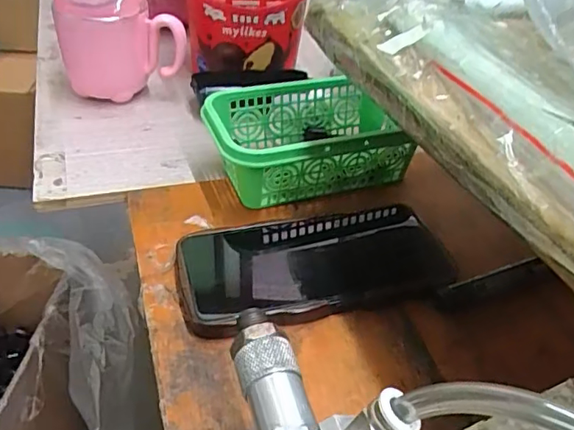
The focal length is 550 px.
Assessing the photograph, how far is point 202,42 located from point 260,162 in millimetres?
218

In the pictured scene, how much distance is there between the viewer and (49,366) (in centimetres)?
61.2

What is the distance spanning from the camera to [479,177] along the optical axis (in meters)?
0.207

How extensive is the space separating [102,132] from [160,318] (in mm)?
214

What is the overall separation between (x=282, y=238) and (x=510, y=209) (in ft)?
0.765

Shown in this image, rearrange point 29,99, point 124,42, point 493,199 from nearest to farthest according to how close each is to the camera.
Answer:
point 493,199 < point 124,42 < point 29,99

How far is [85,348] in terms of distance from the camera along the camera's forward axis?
0.571m

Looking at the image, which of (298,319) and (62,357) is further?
(62,357)

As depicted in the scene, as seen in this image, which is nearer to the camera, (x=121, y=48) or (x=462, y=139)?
(x=462, y=139)

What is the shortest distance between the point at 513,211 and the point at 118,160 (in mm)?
328

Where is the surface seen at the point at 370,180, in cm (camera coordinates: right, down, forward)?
(6.4, -2.6, 41.8)

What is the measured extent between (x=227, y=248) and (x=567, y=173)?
0.255m

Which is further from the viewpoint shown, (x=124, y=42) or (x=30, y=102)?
(x=30, y=102)

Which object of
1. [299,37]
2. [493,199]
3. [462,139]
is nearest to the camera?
[493,199]

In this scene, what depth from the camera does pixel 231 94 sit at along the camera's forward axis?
410mm

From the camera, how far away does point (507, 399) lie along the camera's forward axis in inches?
5.63

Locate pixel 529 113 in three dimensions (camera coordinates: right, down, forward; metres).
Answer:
(0.092, -0.039, 0.208)

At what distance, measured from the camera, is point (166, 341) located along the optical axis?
0.983ft

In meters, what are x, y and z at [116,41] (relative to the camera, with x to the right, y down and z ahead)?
(-0.148, -0.151, 0.475)

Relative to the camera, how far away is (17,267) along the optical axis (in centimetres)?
71.7

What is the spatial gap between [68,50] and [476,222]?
0.399 metres

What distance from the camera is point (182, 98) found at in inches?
20.34

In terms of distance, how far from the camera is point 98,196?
40.3 cm
